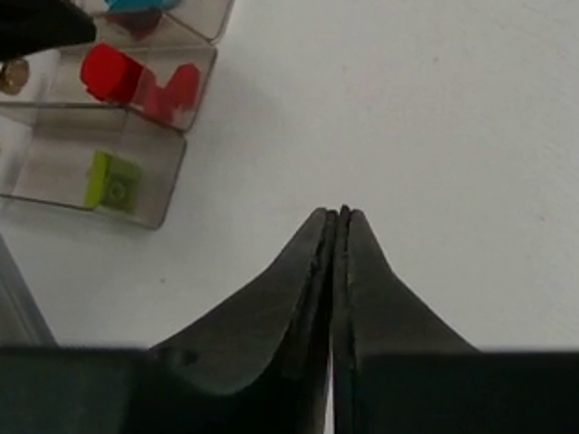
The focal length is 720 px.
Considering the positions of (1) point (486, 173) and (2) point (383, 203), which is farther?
(2) point (383, 203)

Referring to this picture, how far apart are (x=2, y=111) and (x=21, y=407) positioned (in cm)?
70.8

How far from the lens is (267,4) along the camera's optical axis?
56.0 centimetres

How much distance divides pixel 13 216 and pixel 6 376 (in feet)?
2.298

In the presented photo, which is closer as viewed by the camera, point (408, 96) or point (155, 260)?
point (408, 96)

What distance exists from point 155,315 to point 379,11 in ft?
0.880

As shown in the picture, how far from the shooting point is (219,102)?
22.11 inches

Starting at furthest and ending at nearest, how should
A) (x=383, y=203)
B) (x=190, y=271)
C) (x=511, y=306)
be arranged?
(x=190, y=271) → (x=383, y=203) → (x=511, y=306)

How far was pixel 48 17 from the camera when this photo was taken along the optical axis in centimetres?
45.0

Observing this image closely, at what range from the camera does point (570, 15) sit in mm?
393

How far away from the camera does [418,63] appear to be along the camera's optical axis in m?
0.453

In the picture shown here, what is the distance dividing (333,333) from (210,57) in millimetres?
510

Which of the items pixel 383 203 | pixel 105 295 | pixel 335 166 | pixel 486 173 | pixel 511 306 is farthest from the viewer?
pixel 105 295

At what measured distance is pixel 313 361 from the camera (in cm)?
8.8

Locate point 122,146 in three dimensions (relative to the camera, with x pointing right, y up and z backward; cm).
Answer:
(-12.2, 5.3, -54.6)

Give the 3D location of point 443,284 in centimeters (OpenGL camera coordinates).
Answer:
(8.6, -3.7, -40.1)

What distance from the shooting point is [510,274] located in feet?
1.240

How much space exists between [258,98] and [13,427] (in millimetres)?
511

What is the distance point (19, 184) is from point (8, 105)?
3.09 inches

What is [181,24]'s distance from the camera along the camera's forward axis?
55.6 cm

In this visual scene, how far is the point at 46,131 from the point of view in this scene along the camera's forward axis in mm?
701

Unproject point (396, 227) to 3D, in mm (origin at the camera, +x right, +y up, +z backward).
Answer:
(64, -6, -430)

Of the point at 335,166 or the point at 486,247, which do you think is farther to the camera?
the point at 335,166
